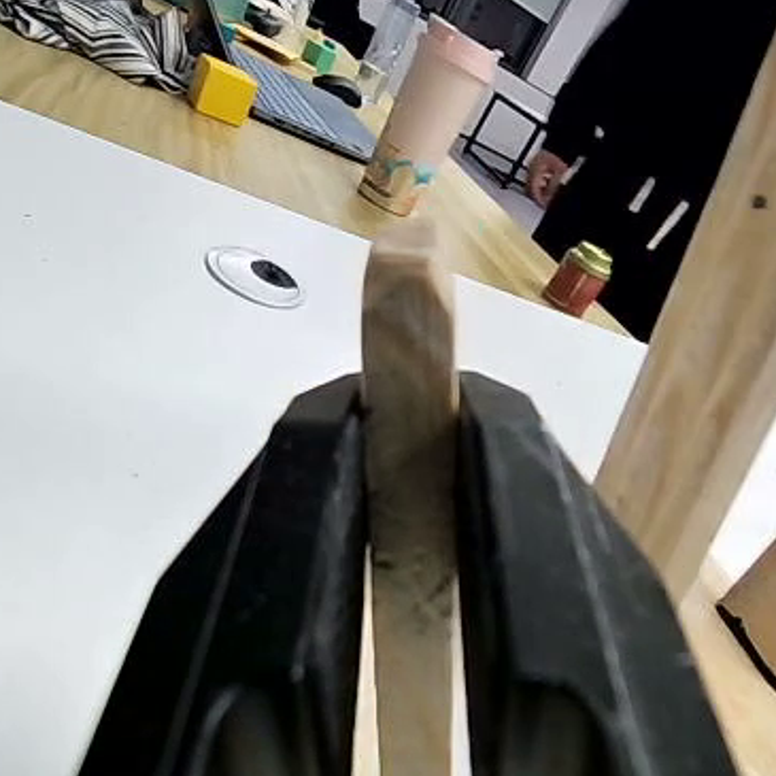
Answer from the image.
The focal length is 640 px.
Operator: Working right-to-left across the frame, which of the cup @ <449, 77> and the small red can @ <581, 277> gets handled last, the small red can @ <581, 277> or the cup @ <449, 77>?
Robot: the cup
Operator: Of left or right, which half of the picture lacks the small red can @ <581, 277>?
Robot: left
